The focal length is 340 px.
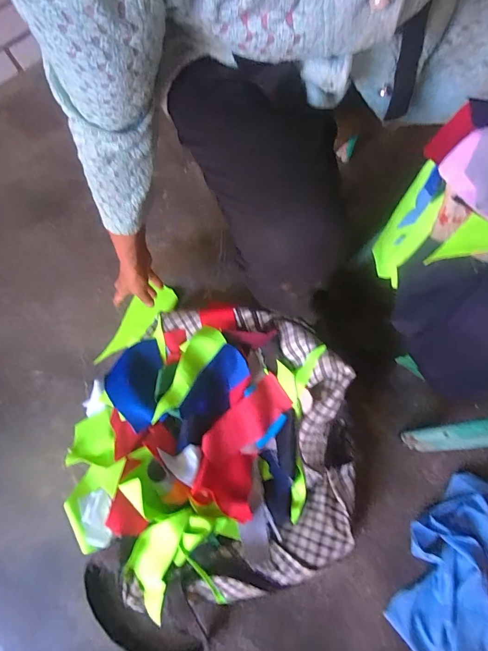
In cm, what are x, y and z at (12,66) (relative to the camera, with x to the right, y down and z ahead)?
(-62.8, -70.5, 88.0)

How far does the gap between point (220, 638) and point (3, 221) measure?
3.128ft

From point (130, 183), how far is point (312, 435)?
439 millimetres

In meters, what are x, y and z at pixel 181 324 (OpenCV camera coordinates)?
(-0.117, -0.004, 0.637)

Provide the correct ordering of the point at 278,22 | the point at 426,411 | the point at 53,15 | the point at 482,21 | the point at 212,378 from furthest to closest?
1. the point at 426,411
2. the point at 212,378
3. the point at 482,21
4. the point at 278,22
5. the point at 53,15

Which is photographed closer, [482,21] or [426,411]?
[482,21]

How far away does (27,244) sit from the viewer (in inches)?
30.99

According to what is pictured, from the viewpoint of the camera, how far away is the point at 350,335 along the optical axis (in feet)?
2.328

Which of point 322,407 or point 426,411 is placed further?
point 426,411

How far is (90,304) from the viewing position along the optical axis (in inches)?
28.94

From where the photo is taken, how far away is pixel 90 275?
0.757 m

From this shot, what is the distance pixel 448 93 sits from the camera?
0.387 meters

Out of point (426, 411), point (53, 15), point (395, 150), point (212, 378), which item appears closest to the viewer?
point (53, 15)

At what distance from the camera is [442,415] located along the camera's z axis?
63.7 cm

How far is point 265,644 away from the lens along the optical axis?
1.823 ft

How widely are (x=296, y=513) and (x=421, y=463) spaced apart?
24.0 cm

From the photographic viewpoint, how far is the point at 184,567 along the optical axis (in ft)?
1.762

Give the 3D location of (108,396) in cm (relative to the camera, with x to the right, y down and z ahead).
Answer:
(-24.1, 12.4, 61.4)

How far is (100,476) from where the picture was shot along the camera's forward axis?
0.639 m

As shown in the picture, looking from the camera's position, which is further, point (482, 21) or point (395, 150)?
point (395, 150)

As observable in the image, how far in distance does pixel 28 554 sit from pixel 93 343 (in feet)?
1.224

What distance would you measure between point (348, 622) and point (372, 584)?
66 millimetres

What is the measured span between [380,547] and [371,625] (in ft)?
0.354
